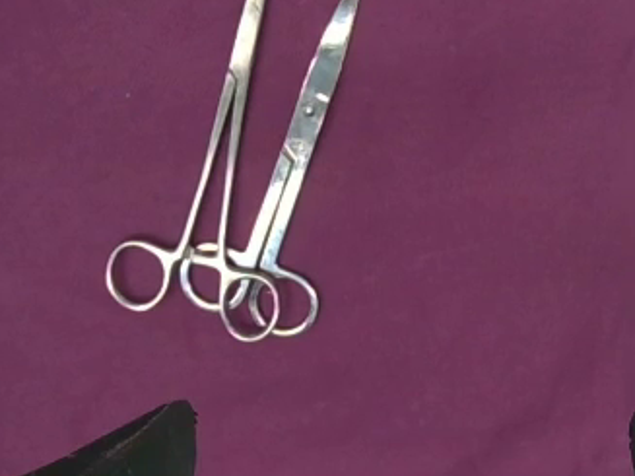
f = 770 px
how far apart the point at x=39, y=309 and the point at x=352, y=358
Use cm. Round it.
13
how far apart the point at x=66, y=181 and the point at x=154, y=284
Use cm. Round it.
5
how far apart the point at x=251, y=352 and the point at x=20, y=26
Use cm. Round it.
14
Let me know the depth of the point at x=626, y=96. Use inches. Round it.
10
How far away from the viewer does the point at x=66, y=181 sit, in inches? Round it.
12
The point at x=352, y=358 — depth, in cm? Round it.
31
